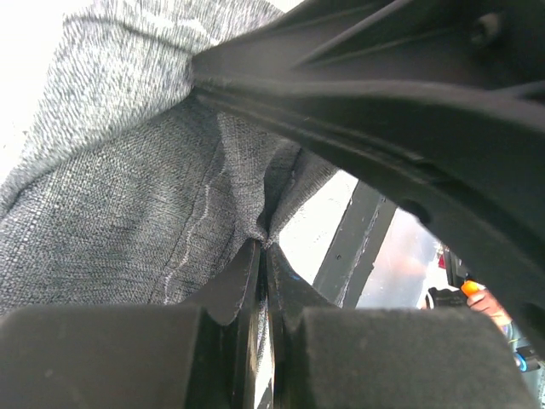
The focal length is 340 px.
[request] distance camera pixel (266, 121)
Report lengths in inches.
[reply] 3.7
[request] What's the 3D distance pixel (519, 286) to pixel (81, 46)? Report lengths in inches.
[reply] 4.8
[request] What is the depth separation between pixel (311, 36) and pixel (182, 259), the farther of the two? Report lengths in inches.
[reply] 2.7
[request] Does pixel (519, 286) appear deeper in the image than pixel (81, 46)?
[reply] No
